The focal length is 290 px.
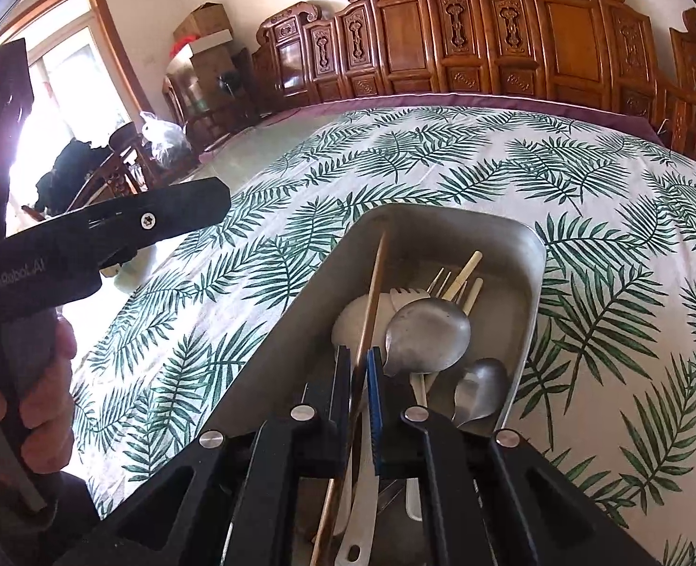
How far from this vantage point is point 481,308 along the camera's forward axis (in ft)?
0.591

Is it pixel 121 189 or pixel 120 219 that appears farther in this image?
pixel 121 189

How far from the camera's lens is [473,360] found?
159mm

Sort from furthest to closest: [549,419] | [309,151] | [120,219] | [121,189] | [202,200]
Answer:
1. [121,189]
2. [309,151]
3. [549,419]
4. [202,200]
5. [120,219]

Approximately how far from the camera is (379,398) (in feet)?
0.286

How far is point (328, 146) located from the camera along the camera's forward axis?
47.2 cm

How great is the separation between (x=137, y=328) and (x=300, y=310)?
0.270 meters

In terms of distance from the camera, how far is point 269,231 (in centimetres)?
33.0

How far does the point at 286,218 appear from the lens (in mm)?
334

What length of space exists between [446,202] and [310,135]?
1.310ft

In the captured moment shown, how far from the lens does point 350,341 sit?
0.170m

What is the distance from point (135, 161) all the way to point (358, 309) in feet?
4.743

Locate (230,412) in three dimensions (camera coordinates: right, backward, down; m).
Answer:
(-0.061, -0.132, 0.067)

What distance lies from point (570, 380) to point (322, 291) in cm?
16.2

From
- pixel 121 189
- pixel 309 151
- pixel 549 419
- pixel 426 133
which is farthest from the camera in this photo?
pixel 121 189

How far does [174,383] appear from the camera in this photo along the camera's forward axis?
214 mm

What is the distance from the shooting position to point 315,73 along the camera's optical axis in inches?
49.88

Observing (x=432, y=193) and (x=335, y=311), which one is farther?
(x=432, y=193)

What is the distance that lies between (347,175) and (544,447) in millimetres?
361

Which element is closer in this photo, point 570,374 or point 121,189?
point 570,374

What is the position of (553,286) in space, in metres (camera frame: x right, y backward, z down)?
(0.147, -0.173, 0.003)

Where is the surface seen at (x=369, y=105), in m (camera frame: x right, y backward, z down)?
(0.080, -1.018, -0.708)

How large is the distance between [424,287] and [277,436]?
0.159 metres
